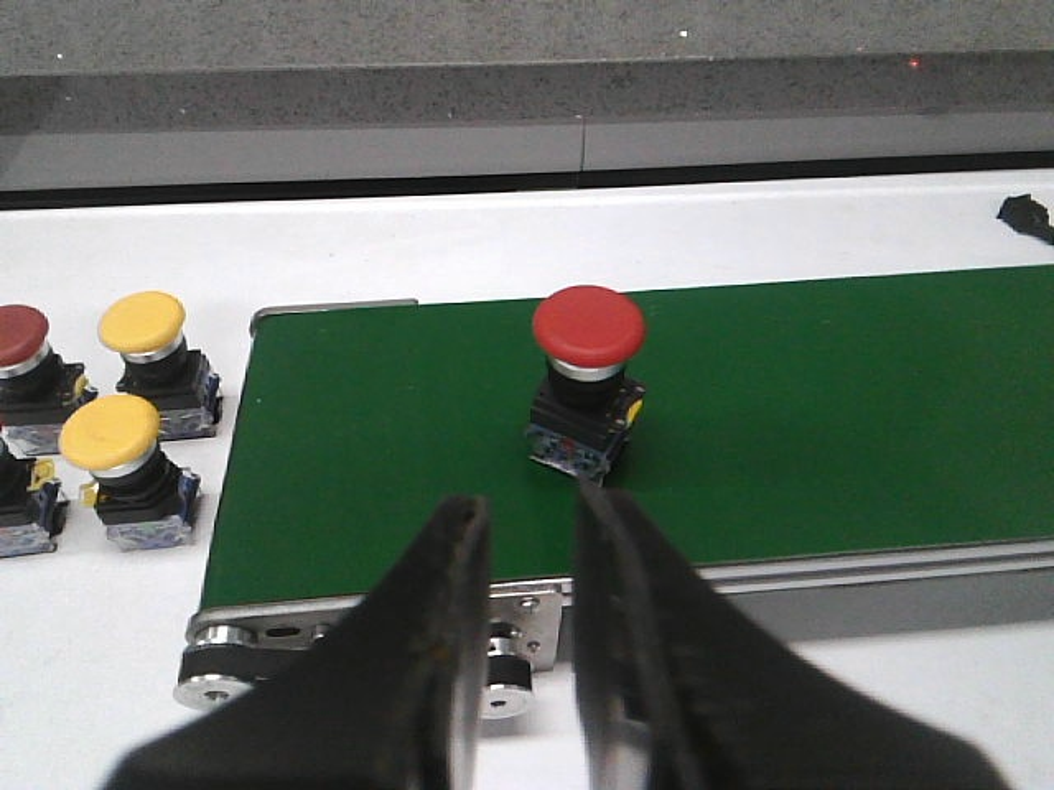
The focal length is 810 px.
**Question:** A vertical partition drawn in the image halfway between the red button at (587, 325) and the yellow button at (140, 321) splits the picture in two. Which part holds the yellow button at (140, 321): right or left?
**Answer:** Left.

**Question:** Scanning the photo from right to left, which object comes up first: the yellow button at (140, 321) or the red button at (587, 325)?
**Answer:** The red button.

